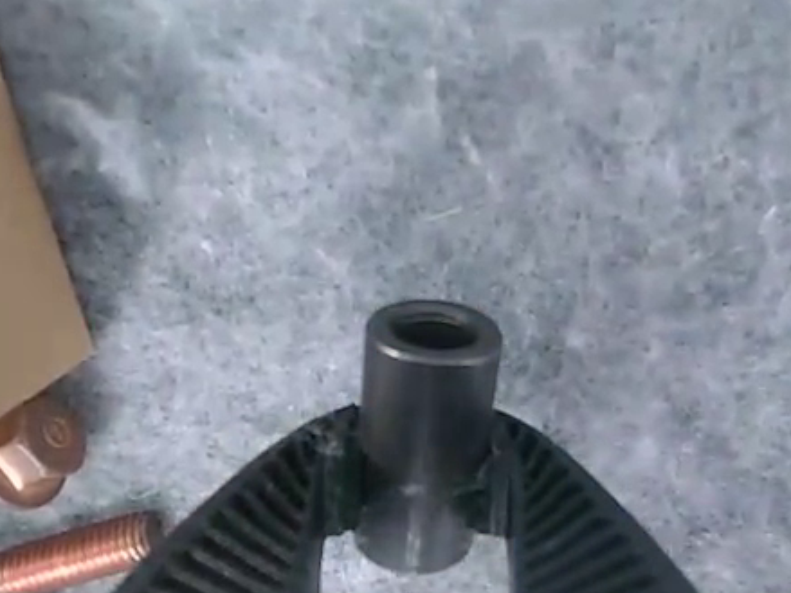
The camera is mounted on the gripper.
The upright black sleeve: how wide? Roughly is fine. 2 cm
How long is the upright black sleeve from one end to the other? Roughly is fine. 4 cm
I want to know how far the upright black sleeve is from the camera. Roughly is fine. 10 cm
